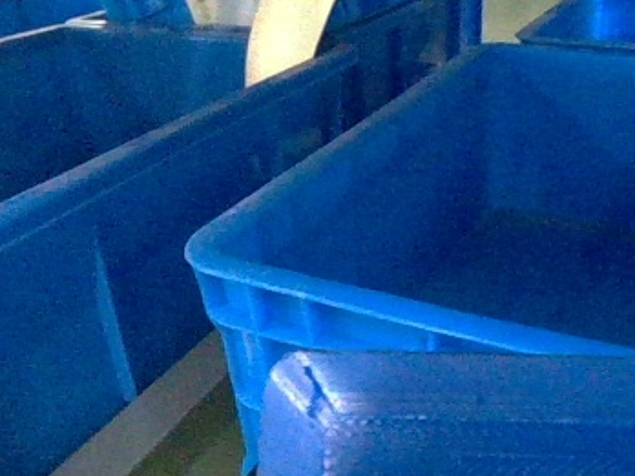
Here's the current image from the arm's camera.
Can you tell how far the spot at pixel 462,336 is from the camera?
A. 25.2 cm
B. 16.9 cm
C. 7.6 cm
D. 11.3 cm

A

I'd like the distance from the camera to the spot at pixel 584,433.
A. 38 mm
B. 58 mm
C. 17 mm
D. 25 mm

B

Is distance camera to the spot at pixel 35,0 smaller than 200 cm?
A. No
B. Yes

B

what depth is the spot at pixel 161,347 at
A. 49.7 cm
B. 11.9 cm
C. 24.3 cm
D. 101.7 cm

A

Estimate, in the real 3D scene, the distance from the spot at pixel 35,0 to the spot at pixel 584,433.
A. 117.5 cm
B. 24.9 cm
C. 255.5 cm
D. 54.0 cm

A

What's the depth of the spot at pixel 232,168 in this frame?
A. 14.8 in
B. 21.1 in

B

